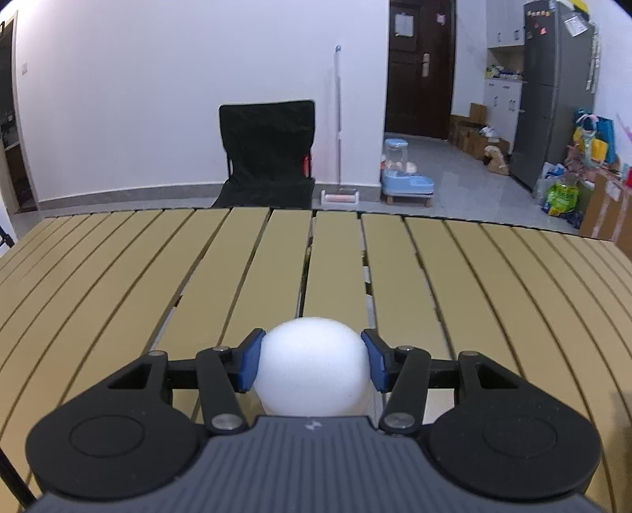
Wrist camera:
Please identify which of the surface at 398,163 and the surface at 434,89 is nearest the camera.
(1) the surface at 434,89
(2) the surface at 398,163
2
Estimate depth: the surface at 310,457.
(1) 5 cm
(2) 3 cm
1
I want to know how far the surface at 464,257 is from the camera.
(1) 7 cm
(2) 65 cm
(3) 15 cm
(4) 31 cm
4
